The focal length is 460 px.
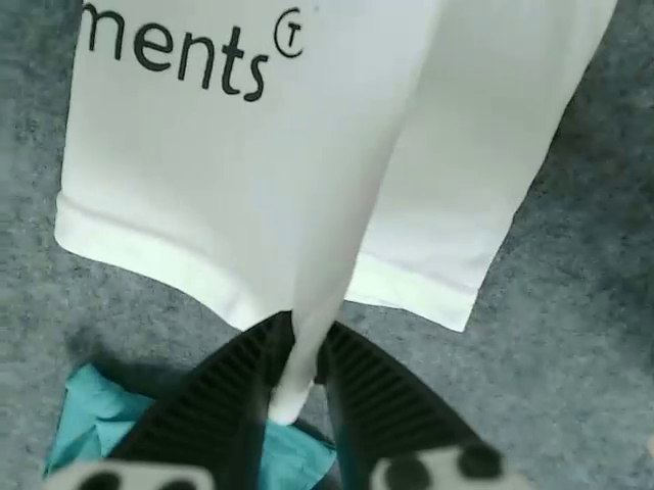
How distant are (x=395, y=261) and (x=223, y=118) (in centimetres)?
8.6

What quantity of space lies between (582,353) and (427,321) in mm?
73

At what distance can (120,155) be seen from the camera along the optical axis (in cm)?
16.0

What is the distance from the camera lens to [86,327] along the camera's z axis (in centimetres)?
19.5

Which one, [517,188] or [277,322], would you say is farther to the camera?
[517,188]

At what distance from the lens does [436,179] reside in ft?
0.569

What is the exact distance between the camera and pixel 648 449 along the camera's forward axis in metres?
0.227

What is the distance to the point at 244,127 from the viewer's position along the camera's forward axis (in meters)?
0.153

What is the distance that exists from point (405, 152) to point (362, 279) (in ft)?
0.175

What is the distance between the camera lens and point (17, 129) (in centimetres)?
16.4

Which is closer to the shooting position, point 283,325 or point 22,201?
point 283,325

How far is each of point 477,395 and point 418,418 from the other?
0.456 ft

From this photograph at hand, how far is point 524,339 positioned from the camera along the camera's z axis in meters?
0.203

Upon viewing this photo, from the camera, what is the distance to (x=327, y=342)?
121 millimetres

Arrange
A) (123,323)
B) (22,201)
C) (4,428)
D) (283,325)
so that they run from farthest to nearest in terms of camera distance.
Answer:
(4,428)
(123,323)
(22,201)
(283,325)

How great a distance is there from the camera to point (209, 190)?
160mm

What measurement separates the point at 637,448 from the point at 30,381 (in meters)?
0.288

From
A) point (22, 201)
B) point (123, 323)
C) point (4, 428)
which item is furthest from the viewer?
point (4, 428)

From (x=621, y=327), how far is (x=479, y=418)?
75mm

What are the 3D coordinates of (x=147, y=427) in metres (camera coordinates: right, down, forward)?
(-0.033, 0.034, 0.087)

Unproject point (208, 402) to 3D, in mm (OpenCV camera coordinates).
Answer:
(-24, 32, 95)

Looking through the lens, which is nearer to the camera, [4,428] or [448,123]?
[448,123]

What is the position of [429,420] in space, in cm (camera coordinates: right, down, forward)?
(2.0, 3.4, 9.0)
